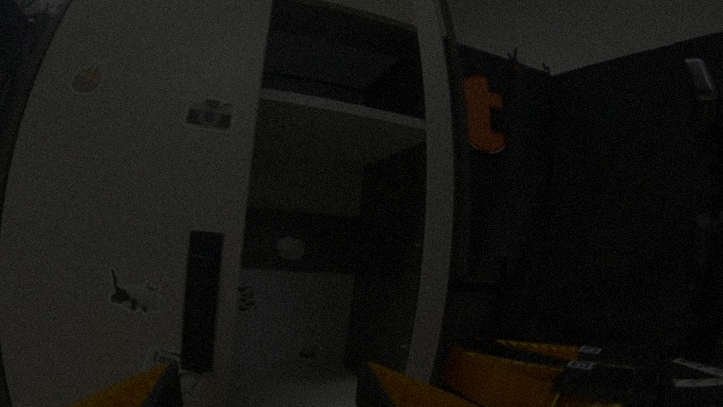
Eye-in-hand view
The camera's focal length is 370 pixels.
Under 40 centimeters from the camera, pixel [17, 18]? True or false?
False.
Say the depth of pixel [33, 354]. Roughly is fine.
Measured from the camera, pixel [33, 354] is 22 centimeters away.
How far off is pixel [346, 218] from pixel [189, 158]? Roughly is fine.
Straight-line distance, pixel [189, 158] to pixel [346, 218]: 43 centimeters.
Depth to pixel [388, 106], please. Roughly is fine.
The distance between the lens and pixel [388, 106] is 63 centimeters.
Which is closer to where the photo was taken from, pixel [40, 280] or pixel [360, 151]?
Between pixel [40, 280] and pixel [360, 151], the one that comes first in depth is pixel [40, 280].
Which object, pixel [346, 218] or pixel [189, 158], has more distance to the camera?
Between pixel [346, 218] and pixel [189, 158], the greater distance from the camera belongs to pixel [346, 218].
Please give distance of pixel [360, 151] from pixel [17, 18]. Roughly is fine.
The actual distance between pixel [360, 151] and pixel [17, 18] is close to 126 centimeters.
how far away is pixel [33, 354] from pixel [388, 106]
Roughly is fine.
A string stretched from pixel [388, 106] to pixel [33, 354] would measure 67 centimeters.
